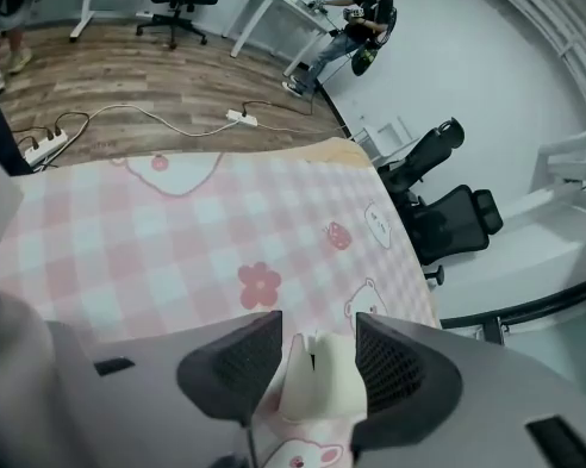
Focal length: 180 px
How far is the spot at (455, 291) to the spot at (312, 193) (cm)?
125.5 cm
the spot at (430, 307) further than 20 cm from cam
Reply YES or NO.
YES
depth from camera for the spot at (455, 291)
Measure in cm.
84.7 cm
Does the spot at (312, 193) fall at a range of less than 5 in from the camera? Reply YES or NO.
NO
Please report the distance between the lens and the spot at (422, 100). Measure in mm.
1339 mm
